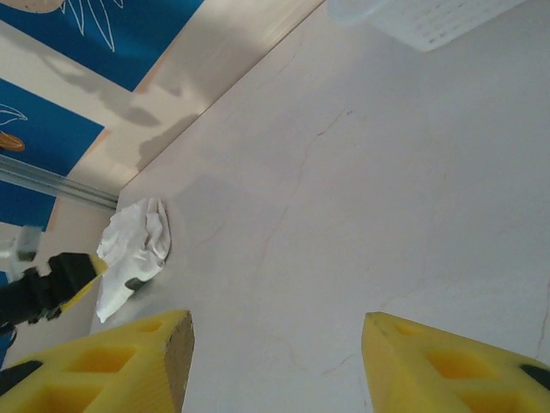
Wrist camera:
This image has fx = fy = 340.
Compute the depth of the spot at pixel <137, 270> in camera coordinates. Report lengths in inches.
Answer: Maybe 24.8 in.
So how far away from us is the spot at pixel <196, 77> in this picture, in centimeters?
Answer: The depth is 60.0 cm.
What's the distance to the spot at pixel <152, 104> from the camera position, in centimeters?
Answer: About 65.1 cm from the camera.
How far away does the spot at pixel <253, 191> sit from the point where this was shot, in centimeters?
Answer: Roughly 46.2 cm from the viewpoint.
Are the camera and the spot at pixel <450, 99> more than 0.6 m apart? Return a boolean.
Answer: False
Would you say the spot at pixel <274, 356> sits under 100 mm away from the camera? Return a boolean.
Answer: False
